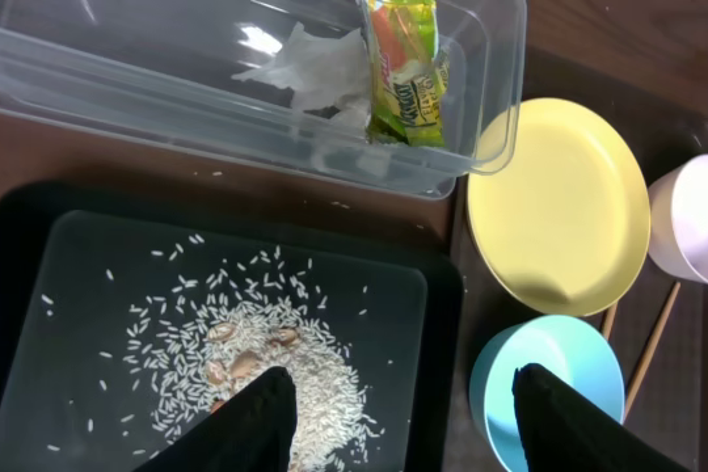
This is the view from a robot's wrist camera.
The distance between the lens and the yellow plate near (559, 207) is 37.3 centimeters.
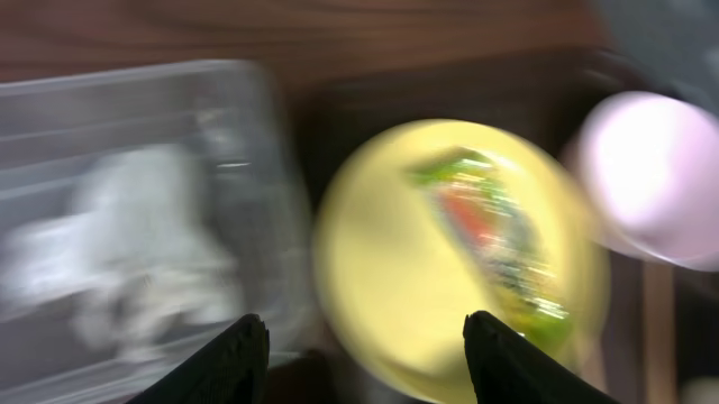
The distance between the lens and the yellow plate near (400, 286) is 24.5 centimeters.
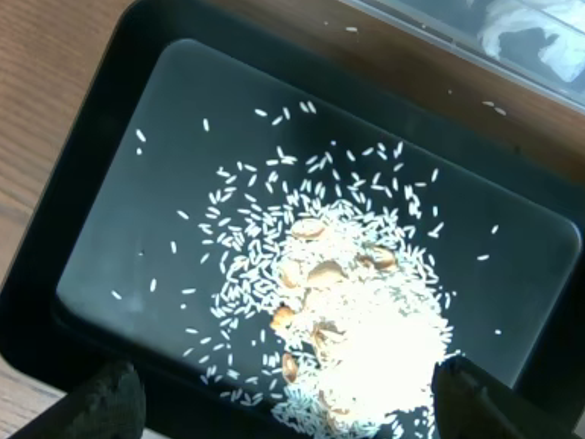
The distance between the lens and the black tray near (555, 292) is 26.7 centimeters.
